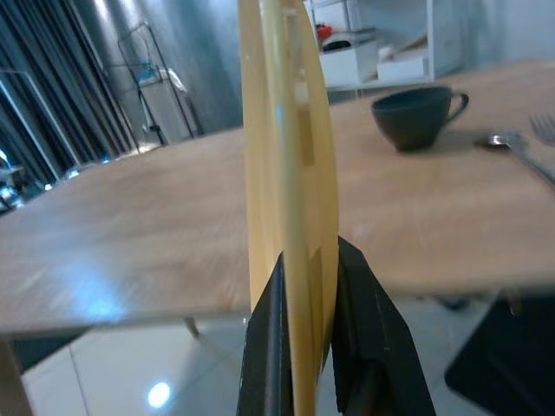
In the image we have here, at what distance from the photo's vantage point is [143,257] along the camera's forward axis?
37.7cm

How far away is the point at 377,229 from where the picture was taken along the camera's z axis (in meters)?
0.297

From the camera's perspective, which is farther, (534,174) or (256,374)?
(534,174)

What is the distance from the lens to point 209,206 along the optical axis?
0.449 meters

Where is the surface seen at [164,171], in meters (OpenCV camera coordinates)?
(-0.223, -0.058, 0.695)

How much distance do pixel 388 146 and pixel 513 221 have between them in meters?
0.208

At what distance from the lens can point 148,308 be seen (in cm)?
29.7

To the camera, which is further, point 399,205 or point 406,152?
point 406,152

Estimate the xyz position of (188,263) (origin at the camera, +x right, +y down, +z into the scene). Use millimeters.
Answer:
(-86, 61, 342)

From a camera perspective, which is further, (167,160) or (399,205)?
(167,160)

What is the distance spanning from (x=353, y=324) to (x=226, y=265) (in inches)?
10.28

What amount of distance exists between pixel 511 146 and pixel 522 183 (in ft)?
0.220

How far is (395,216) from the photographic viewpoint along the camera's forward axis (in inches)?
12.09

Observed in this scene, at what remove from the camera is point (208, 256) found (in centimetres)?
34.2

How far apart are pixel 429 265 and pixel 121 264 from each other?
1.005ft

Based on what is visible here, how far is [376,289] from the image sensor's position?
0.076 meters

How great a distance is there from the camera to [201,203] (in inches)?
18.49
